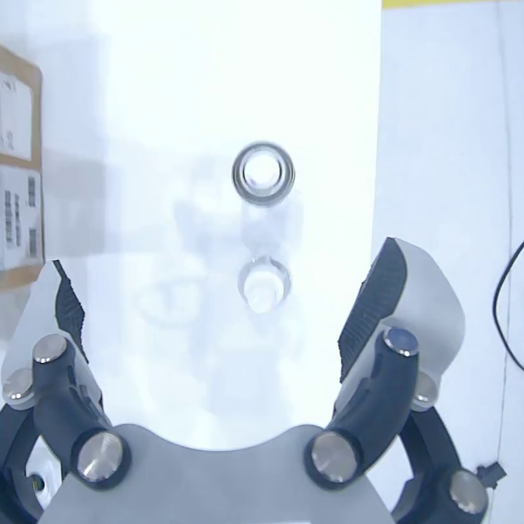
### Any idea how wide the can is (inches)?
Probably around 1.7 inches.

